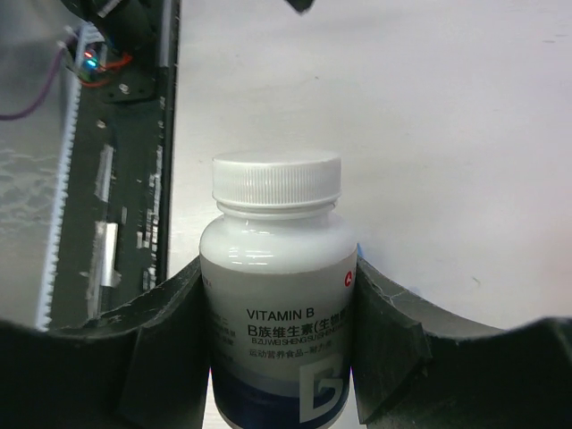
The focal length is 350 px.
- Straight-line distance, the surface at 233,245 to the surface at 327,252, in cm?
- Somewhere around 2.5 cm.
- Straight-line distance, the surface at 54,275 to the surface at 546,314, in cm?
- Somewhere around 49.0 cm.
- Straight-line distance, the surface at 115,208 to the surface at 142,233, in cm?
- Somewhere around 4.6 cm.
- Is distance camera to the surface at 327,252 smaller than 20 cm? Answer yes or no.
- Yes
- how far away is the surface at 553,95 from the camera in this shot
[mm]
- Roughly 376 mm.
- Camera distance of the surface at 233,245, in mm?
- Its depth is about 95 mm.
